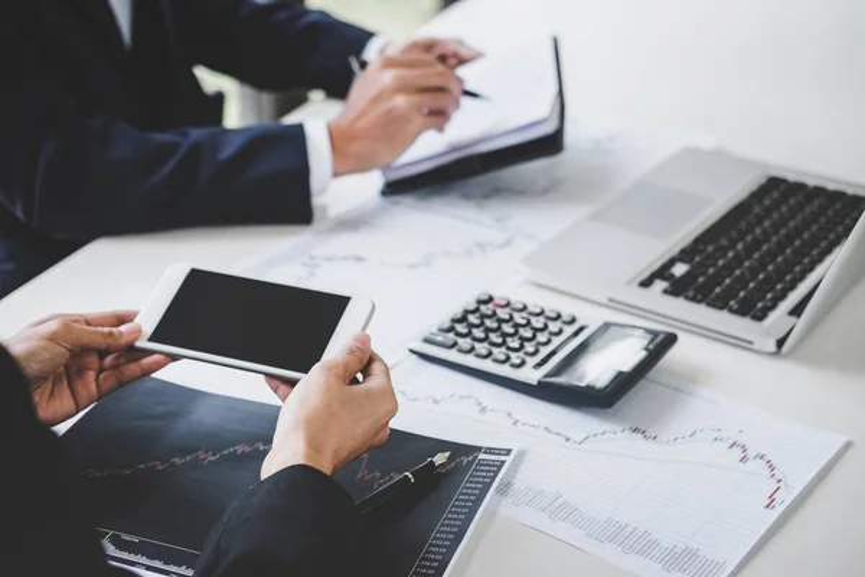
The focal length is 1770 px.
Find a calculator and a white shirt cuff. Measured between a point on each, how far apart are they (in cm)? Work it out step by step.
Calculator: at (545, 351), depth: about 119.6 cm
White shirt cuff: at (319, 155), depth: about 141.3 cm
Difference in the image plane: about 22.3 cm
Depth difference = 141.3 - 119.6 = 21.7 cm
Straight-line distance = sqrt(difference in the image plane^2 + depth difference^2) = sqrt(22.3^2 + 21.7^2) = 31.1 cm
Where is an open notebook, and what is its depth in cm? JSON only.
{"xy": [492, 119], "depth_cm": 145.9}
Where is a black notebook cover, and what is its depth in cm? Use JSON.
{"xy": [490, 156], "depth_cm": 143.9}
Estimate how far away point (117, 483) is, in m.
1.11
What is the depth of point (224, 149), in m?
1.41
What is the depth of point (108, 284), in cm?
131.1
